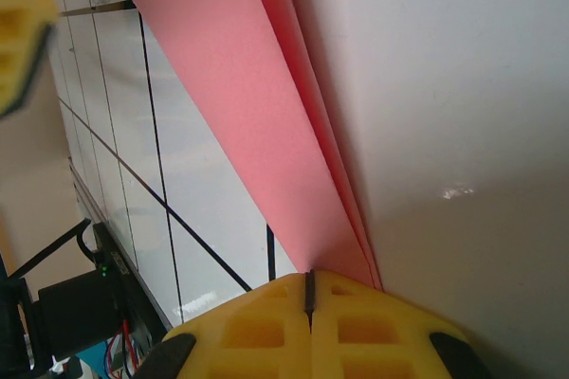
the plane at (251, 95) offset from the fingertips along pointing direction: 20 millimeters.
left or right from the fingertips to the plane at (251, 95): Left.
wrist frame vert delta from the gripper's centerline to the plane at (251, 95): 45 millimeters up.
